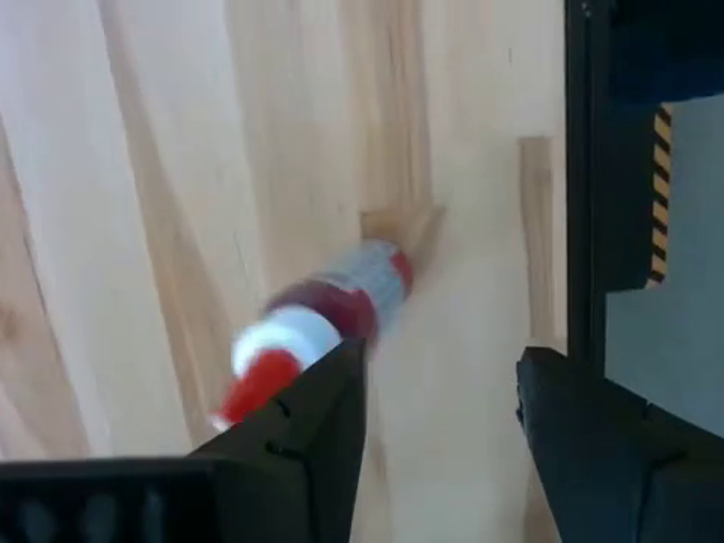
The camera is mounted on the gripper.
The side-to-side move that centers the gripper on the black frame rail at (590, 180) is eight centimetres to the right.
